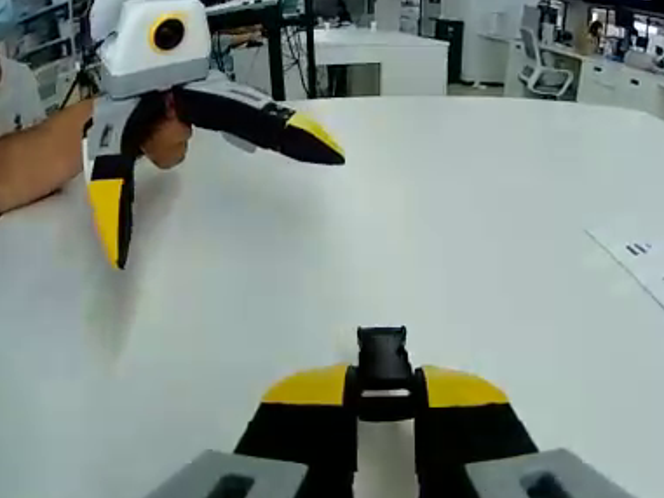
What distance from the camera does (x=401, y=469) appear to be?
118mm

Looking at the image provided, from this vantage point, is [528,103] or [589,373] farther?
[528,103]

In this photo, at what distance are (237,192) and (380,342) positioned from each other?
210 millimetres

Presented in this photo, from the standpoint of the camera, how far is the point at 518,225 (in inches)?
9.53

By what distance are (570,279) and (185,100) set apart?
28.3cm

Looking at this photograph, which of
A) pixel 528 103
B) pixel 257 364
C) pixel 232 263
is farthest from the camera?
pixel 528 103

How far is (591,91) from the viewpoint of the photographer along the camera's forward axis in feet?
6.50

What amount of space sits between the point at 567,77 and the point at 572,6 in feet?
11.59

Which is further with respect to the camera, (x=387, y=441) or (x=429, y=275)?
(x=429, y=275)

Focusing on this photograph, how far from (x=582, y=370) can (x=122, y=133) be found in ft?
0.89

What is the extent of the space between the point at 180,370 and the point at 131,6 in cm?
21.4

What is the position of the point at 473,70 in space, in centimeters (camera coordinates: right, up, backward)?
(167.8, 216.2, -383.6)

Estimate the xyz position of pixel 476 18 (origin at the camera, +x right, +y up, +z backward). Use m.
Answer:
(1.655, 2.734, -3.480)

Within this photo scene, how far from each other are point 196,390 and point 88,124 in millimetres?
171

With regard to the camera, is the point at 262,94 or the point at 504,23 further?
the point at 504,23

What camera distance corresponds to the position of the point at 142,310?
0.632 feet

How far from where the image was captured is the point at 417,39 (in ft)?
6.26

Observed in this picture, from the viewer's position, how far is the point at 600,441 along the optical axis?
10.6 cm

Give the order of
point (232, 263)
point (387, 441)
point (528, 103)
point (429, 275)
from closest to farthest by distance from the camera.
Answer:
1. point (387, 441)
2. point (429, 275)
3. point (232, 263)
4. point (528, 103)

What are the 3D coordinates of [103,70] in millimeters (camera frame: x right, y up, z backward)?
(-158, 111, -189)

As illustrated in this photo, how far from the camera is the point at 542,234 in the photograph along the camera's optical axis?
0.23 meters

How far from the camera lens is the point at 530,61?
99.95 inches

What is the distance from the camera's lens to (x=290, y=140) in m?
0.23
